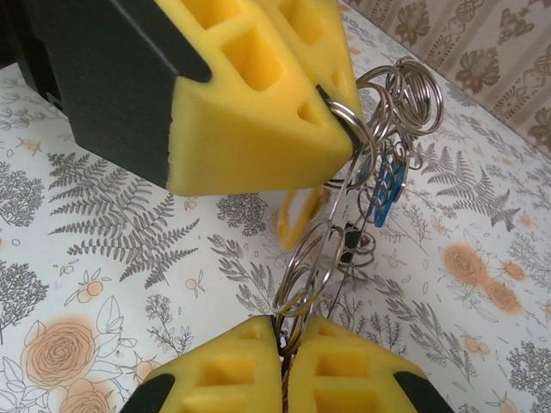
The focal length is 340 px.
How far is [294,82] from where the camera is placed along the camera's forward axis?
0.208 feet

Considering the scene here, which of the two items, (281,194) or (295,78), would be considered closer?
(295,78)

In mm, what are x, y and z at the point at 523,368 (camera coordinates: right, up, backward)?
(203, -134, -274)

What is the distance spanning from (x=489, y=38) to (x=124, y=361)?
2.014 ft

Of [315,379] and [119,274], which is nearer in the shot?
[315,379]

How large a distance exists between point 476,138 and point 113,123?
0.495 metres

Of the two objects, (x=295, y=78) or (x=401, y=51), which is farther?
(x=401, y=51)

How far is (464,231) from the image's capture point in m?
0.350

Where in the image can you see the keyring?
[320,249]

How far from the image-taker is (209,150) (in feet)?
0.202

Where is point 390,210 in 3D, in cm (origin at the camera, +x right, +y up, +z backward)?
(11.4, -0.4, -34.2)

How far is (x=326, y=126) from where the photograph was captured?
6.7cm

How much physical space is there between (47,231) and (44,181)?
5.1 centimetres

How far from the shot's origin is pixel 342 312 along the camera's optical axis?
0.268 meters

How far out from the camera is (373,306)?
277 millimetres

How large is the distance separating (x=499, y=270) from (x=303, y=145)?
349mm

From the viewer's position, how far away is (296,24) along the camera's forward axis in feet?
0.248

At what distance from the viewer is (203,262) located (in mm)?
267
